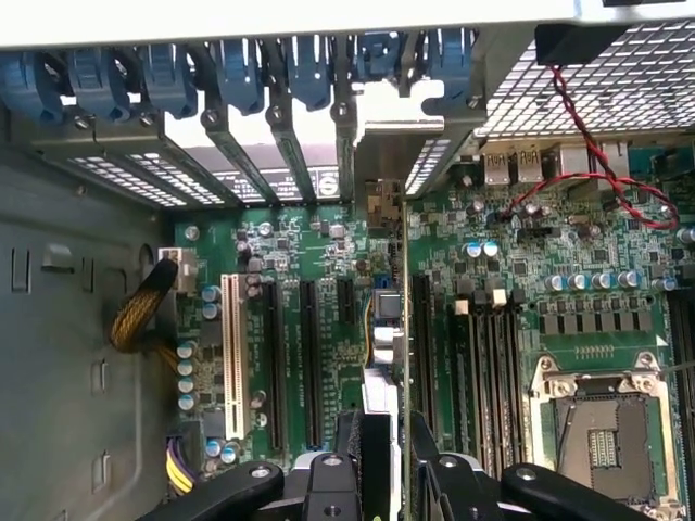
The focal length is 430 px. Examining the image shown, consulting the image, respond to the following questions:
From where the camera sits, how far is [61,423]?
15.3 centimetres

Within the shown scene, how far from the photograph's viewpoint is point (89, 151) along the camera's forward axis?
0.462ft

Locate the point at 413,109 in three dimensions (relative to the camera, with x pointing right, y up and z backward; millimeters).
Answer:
(20, 47, -129)

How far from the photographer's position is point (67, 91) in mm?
128

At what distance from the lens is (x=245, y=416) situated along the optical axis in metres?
0.225

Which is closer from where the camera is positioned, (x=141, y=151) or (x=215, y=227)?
(x=141, y=151)

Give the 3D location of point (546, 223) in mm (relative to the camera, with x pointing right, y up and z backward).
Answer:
(113, 24, -241)

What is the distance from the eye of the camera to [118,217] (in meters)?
0.198

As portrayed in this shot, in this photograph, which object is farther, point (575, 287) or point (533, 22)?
point (575, 287)

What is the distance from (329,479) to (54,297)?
0.122 metres

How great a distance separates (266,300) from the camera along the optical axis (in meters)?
0.234

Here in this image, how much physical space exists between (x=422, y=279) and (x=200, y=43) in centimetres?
15.6

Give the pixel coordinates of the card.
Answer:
(404, 327)

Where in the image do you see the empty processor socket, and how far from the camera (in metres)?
(603, 429), 0.231 metres

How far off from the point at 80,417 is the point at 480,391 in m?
0.189

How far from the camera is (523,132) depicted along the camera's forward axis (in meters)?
0.203

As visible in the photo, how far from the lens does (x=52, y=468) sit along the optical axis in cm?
14.7

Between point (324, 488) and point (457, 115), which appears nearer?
point (324, 488)
